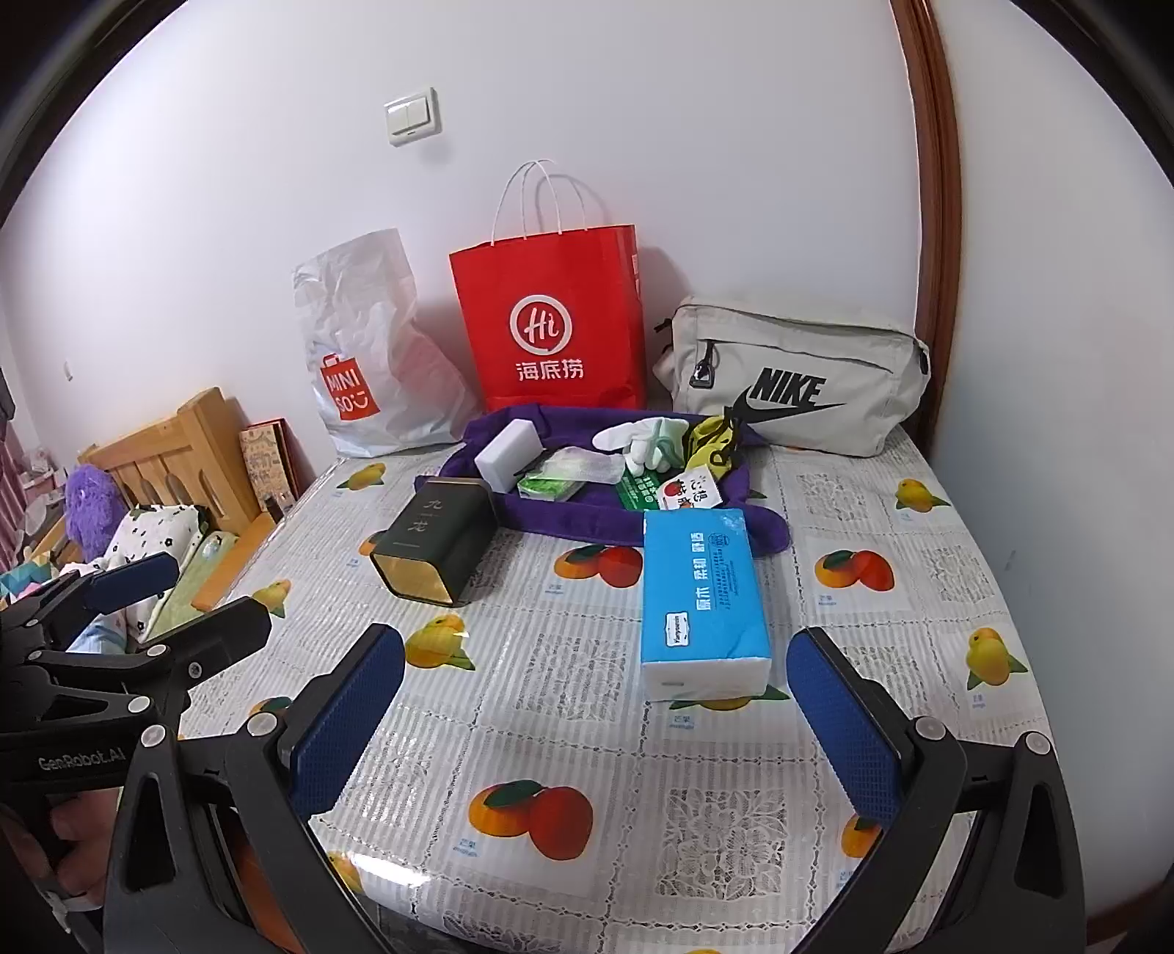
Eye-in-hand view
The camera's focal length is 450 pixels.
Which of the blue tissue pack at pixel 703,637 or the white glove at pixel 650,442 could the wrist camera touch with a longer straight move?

the white glove

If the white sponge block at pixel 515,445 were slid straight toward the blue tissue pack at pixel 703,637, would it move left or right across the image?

right

